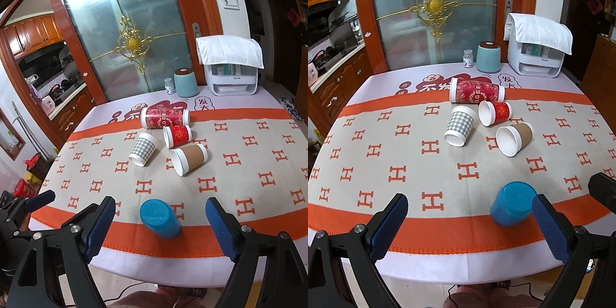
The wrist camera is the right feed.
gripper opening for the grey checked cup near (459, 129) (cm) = 6
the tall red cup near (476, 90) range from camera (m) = 0.46
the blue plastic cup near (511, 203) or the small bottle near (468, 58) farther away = small bottle
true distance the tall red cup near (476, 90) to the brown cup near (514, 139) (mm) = 204
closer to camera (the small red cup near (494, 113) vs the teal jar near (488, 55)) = small red cup
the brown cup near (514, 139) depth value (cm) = 35
